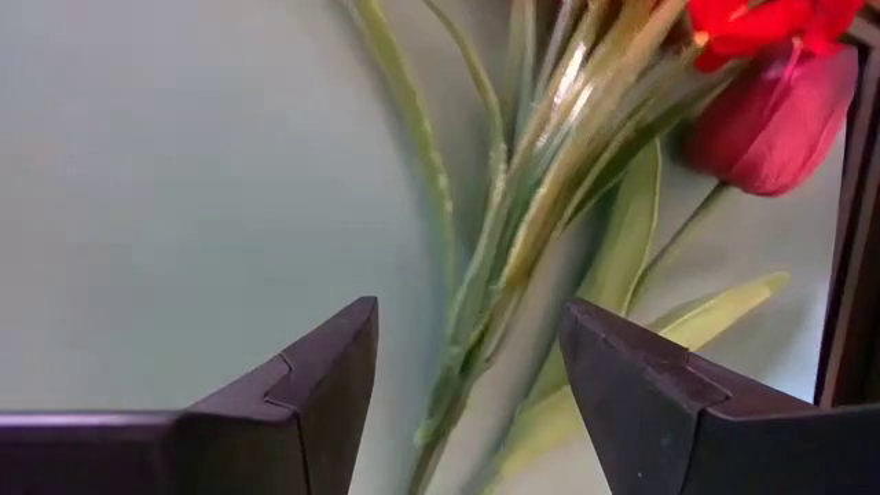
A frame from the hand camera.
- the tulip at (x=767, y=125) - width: 3.6cm.
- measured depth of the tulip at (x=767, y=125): 12.6cm.
